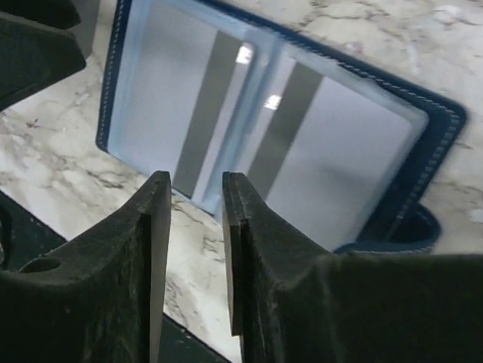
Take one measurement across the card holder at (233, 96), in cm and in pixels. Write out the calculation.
Real span: about 15.8 cm
Opposite edges: (105, 62), (423, 191)
Span in pixels = sqrt((423 - 105)^2 + (191 - 62)^2) = 343 px
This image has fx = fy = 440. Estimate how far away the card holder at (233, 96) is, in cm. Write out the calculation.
Depth = focal length * real span / span in pixels = 440 * 15.8 / 343 = 20.3 cm
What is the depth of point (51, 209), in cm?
30.9
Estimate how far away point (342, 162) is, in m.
0.169
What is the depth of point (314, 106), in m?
0.168
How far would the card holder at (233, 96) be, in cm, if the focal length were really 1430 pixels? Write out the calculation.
Depth = focal length * real span / span in pixels = 1430 * 15.8 / 343 = 65.9 cm
